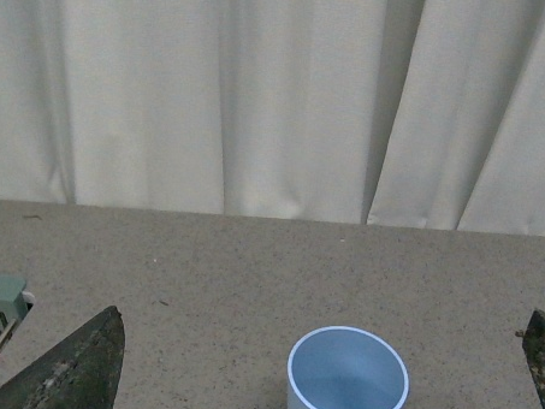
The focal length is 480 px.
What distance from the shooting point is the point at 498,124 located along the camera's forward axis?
1.945ft

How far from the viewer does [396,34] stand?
0.553 m

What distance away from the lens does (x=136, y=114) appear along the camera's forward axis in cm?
60.5

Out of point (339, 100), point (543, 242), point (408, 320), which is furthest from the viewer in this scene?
point (543, 242)

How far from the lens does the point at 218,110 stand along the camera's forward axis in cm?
59.4

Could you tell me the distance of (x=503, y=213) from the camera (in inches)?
25.11

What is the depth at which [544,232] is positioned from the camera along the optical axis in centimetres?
66.0

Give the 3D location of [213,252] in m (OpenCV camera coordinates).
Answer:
(-0.072, 0.059, 0.588)

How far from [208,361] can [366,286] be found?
8.04 inches

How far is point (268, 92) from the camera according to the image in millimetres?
587

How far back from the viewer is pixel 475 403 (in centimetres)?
41.1

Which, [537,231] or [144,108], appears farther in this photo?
[537,231]

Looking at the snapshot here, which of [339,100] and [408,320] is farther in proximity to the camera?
[339,100]

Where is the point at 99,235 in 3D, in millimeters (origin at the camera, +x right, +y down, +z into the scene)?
(-219, 39, 607)

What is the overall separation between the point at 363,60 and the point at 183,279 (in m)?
0.319

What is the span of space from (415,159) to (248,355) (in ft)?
1.064

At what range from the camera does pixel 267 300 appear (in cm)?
51.5

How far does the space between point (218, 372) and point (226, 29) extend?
0.374 meters

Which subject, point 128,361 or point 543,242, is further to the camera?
point 543,242

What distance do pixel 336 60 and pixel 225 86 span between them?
0.136 meters

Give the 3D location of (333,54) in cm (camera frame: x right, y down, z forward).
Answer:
(6.9, -16.8, 55.2)

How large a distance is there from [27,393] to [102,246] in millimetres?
545

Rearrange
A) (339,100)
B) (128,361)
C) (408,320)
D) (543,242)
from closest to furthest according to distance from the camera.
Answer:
1. (128,361)
2. (408,320)
3. (339,100)
4. (543,242)
